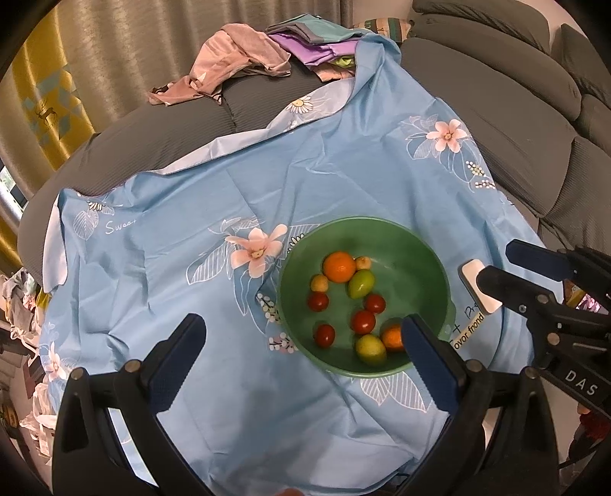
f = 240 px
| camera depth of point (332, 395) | 22.6 centimeters |
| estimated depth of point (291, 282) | 29.3 centimeters |
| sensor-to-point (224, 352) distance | 29.2 centimeters |
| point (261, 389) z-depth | 26.0 centimeters |
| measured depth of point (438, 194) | 44.4 centimeters |
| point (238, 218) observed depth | 41.5 centimeters |
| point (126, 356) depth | 27.7 centimeters |
